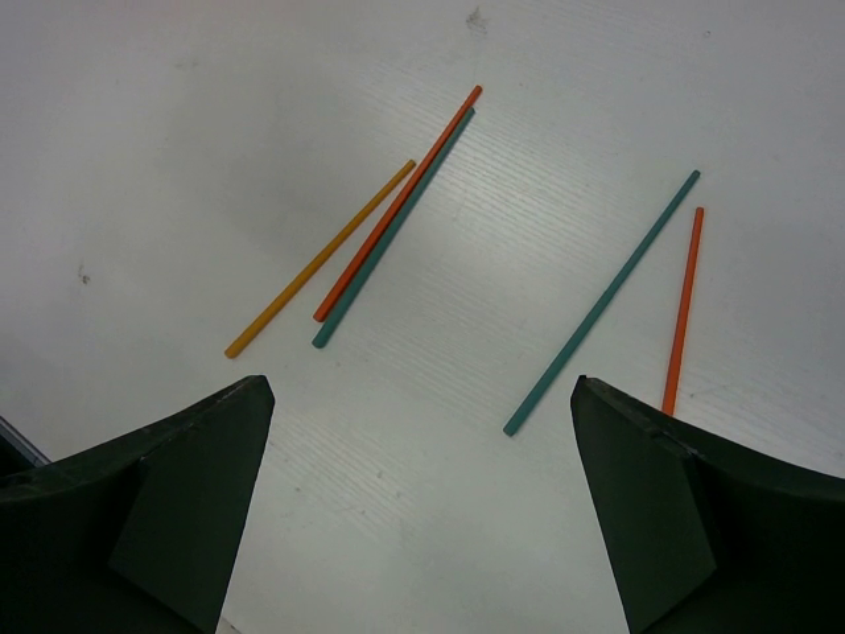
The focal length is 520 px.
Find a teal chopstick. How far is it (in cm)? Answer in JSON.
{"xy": [582, 330], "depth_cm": 30.4}
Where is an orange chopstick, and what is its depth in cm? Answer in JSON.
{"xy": [394, 208], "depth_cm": 34.3}
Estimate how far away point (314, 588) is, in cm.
33.8
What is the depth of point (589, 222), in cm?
31.1
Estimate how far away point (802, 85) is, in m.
0.285
